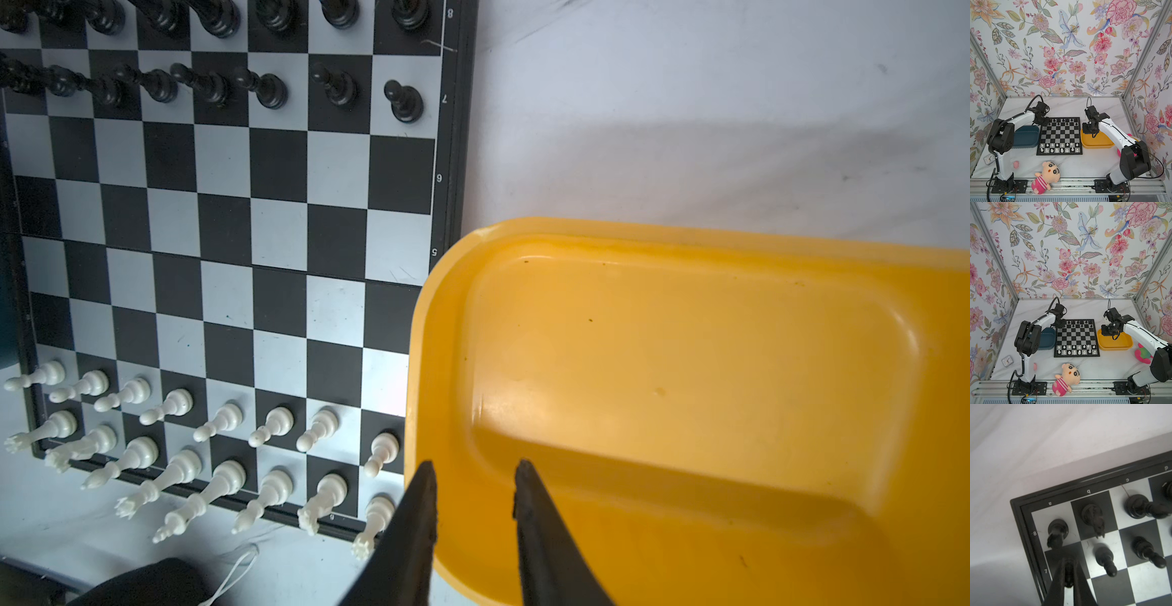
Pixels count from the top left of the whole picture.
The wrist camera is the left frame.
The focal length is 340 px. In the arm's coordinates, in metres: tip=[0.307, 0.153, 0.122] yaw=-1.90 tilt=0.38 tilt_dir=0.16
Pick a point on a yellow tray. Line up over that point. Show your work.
Yellow tray: pixel (682, 368)
Where the gripper would land: (502, 354)
Offset right in the image ≈ 0.096 m
Offset up in the image ≈ -0.002 m
Image right, in the arm's axes = (cos(yaw), sin(yaw)) = (cos(-1.90), sin(-1.90)) = (-0.323, -0.946)
Image up, in the arm's axes = (-sin(yaw), cos(yaw)) = (0.946, -0.323)
Move = offset right × image right + offset up × image up = 0.096 × (-0.323, -0.946) + (-0.002) × (0.946, -0.323) = (-0.033, -0.090) m
Goal = tip + move = (0.307, 0.153) + (-0.033, -0.090) = (0.274, 0.063) m
Length of the move = √((-0.033)² + (-0.090)²) = 0.096 m
Lined up before the move (within 0.02 m)? 0.096 ≥ 0.02, so no
